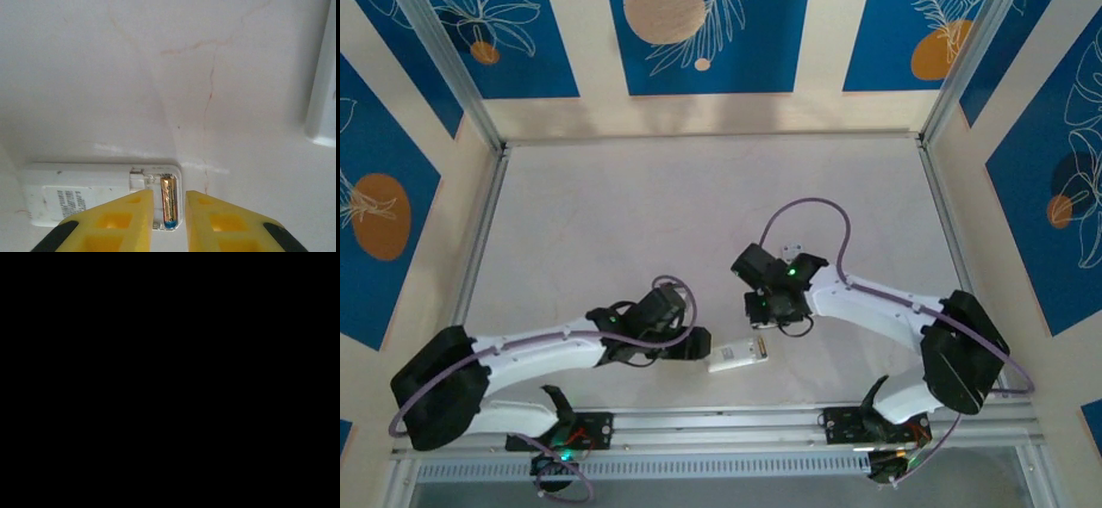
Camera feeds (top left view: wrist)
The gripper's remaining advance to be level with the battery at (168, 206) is 40 millimeters.
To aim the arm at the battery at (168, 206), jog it 1 millimeter left and 49 millimeters down.
